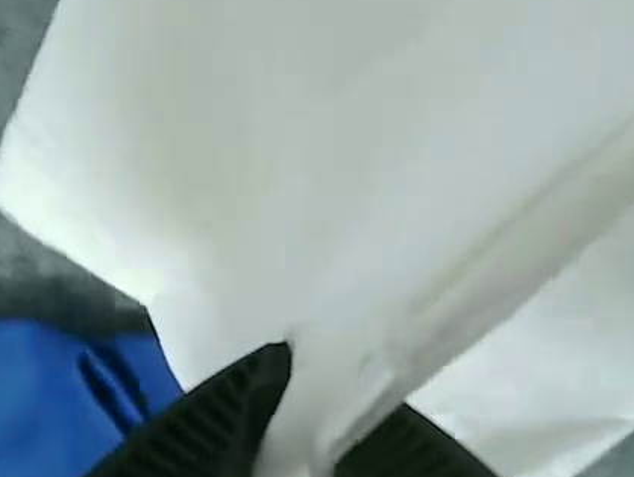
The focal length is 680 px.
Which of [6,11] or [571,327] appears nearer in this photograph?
[571,327]

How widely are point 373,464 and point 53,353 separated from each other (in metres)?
0.101

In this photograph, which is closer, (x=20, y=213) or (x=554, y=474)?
(x=554, y=474)

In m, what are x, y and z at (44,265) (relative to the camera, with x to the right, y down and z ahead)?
(-0.070, 0.007, 0.179)

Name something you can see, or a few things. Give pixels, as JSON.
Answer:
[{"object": "white shirt", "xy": [425, 154]}]

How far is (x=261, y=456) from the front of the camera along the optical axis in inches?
4.52

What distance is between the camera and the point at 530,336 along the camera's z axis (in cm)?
14.4

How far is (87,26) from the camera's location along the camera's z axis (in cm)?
15.6

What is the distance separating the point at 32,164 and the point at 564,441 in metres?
0.141

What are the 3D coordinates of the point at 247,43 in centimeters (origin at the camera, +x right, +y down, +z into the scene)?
(-1.5, -4.1, 14.6)

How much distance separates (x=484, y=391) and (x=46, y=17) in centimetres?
13.1

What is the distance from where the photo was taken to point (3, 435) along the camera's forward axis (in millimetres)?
185

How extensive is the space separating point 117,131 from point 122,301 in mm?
46

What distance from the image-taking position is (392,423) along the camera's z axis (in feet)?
0.363

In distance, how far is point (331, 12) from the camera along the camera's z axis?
0.141 metres

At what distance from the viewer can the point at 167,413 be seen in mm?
108

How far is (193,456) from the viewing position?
100 millimetres
